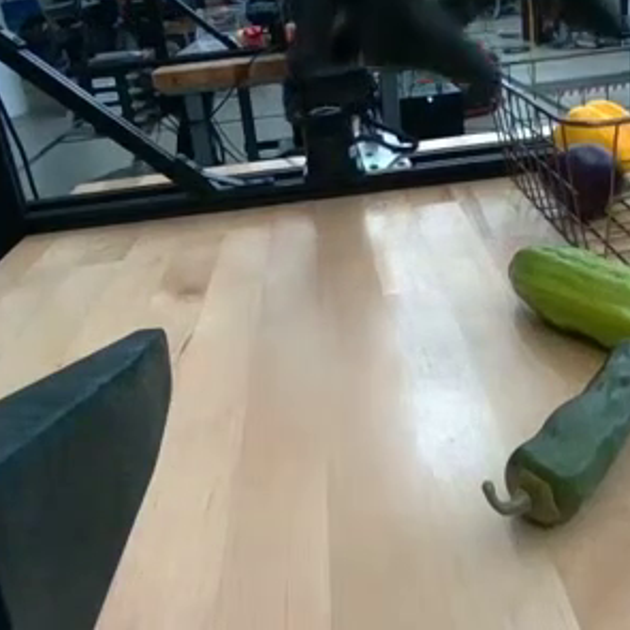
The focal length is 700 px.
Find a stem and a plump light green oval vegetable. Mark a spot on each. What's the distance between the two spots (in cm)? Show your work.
Stem: pixel (513, 502), depth ≈ 30.6 cm
Plump light green oval vegetable: pixel (594, 295), depth ≈ 42.7 cm
Difference in the image plane ≈ 11.4 cm
Depth difference = 42.7 − 30.6 = 12.1 cm
Distance = √(difference in the image plane² + depth difference²) = √(11.4² + 12.1²) = 16.6 cm
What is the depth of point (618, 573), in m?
0.277
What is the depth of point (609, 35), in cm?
36.6
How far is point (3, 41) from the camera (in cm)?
73.2
